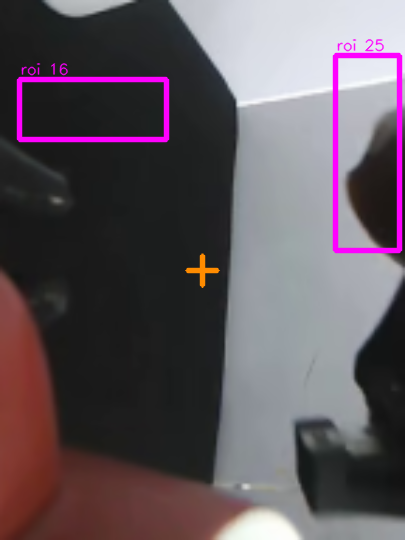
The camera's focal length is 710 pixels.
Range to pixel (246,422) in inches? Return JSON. {"value_in": 26.5}
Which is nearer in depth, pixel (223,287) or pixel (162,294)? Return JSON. {"value": "pixel (162,294)"}
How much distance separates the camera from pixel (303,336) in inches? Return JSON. {"value_in": 26.8}
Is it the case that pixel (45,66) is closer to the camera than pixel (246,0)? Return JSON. {"value": true}
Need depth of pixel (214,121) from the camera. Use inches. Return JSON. {"value_in": 28.0}
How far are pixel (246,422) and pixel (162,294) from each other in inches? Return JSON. {"value_in": 6.6}
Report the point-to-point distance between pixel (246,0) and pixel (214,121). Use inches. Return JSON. {"value_in": 5.0}
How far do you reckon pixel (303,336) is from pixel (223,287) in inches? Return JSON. {"value_in": 3.6}
